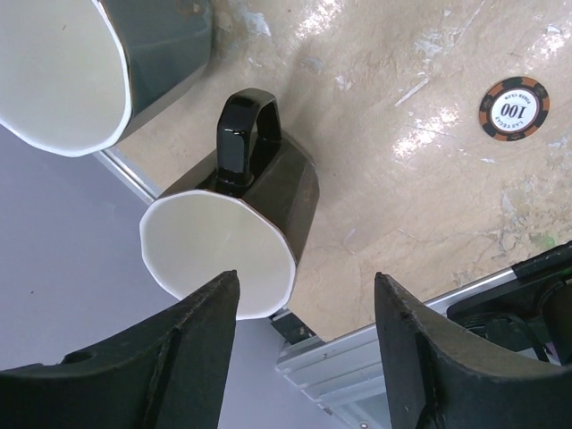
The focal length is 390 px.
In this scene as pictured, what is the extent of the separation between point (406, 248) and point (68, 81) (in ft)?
0.797

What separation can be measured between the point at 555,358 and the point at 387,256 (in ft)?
0.557

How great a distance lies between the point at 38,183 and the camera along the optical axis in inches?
12.92

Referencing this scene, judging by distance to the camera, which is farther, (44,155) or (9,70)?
(44,155)

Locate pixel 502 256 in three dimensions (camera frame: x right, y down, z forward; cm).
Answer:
(16.9, 3.3, 28.2)

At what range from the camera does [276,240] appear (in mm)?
185

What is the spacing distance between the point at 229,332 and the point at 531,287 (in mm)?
255

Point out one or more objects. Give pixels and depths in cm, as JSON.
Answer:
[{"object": "black mug", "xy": [246, 214], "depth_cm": 18.2}]

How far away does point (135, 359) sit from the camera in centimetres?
7.3

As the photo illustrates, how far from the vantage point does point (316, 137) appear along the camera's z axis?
0.882 ft

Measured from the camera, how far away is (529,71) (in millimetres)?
210

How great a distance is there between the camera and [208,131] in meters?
0.289

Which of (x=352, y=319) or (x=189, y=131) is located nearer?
(x=189, y=131)

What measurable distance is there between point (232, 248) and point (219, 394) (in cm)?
9.5

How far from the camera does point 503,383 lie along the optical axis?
1.62 inches

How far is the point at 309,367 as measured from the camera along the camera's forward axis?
1.359 feet

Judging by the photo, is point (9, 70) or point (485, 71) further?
point (485, 71)

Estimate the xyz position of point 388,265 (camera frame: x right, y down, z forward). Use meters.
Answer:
(0.086, 0.043, 0.315)
